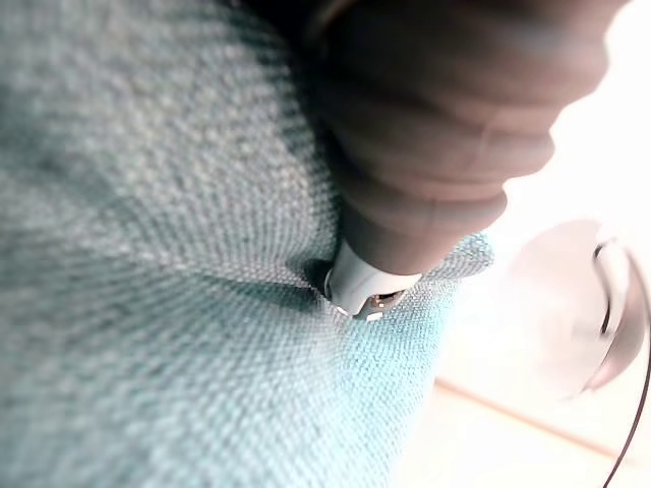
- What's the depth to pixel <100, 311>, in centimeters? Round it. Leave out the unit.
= 6
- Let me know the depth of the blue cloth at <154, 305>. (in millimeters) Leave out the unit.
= 70
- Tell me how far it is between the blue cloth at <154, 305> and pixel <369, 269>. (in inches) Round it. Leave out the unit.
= 2
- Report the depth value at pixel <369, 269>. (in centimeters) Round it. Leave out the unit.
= 8
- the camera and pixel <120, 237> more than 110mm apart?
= no
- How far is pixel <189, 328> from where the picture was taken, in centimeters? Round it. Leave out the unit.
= 7
